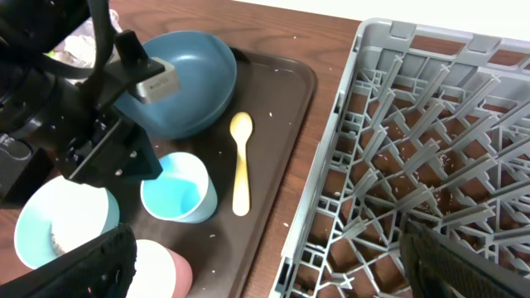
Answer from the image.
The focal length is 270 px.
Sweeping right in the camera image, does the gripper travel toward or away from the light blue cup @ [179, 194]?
Away from.

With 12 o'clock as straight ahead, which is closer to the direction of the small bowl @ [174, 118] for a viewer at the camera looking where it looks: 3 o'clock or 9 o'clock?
9 o'clock.

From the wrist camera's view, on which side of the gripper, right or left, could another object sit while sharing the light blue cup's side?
Left.

